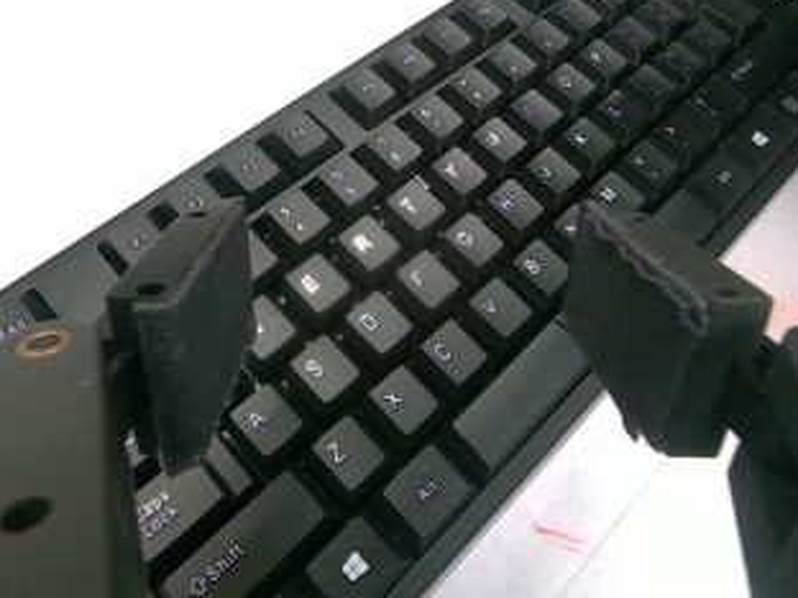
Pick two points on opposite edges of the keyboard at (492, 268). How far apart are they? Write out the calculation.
Actual size ≈ 13.0 cm
Edges: (359, 63), (585, 410)
Size in the image = sqrt((585 - 359)^2 + (410 - 63)^2) = 414 px
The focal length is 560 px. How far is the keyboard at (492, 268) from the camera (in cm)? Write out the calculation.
Distance = focal length * actual size / size in the image = 560 * 13.0 / 414 = 17.6 cm
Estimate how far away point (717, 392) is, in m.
0.077
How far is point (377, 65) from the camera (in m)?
0.185
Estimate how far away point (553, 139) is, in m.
0.183
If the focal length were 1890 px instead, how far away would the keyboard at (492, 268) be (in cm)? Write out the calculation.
Distance = focal length * actual size / size in the image = 1890 * 13.0 / 414 = 59.3 cm
